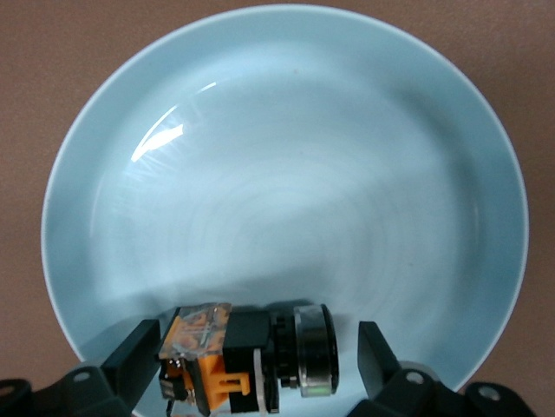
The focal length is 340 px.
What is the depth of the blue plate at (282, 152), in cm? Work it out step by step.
Real span ≈ 17.7 cm
Edge pixels: (63, 142), (522, 271)
Span in the image = sqrt((522 - 63)^2 + (271 - 142)^2) = 477 px
Depth = focal length * real span / span in the image = 340 * 17.7 / 477 = 12.6 cm
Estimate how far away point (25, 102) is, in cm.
13.0
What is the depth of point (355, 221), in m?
0.144
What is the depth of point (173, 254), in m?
0.144
